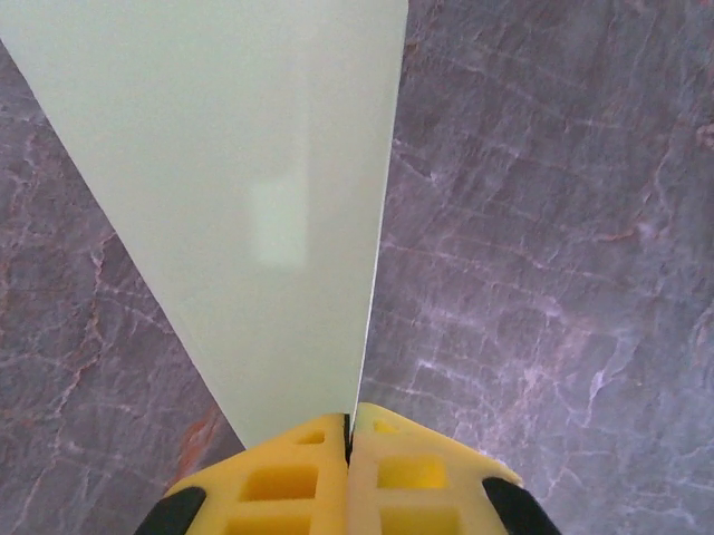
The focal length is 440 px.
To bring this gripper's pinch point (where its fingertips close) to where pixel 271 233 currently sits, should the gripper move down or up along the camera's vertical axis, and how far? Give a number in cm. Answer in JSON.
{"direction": "up", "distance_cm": 4.3}

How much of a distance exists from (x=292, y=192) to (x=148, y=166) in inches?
1.45

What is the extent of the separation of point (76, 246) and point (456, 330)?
97 millimetres

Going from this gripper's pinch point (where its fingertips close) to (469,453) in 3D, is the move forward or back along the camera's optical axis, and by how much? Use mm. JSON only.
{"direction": "back", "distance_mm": 24}

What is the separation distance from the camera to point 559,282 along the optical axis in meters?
0.12

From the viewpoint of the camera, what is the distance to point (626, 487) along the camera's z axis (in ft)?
0.36

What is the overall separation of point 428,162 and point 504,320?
0.05m

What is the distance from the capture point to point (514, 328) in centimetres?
11.2

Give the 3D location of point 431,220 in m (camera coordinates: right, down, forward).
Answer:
(0.021, -0.013, 0.115)

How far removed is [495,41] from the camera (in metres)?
0.12

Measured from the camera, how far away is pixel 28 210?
108 millimetres

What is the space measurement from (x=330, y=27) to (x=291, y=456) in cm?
10.8

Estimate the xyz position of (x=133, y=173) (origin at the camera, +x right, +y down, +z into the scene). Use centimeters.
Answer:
(-5.5, -2.4, 11.0)

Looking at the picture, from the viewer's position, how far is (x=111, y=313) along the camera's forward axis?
106 millimetres

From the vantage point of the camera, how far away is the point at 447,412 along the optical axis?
0.355 ft

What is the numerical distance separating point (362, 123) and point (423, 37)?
3.2 cm

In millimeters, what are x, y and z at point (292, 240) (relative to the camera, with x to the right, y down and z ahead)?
(-15, -7, 110)

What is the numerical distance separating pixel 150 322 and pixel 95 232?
2.7 centimetres

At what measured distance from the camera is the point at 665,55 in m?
0.13

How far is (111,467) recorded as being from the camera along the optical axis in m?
0.10

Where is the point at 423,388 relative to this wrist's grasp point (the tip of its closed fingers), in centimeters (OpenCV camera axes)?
(1.7, -0.5, 1.5)

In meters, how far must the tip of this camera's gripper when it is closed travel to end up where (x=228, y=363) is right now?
0.04
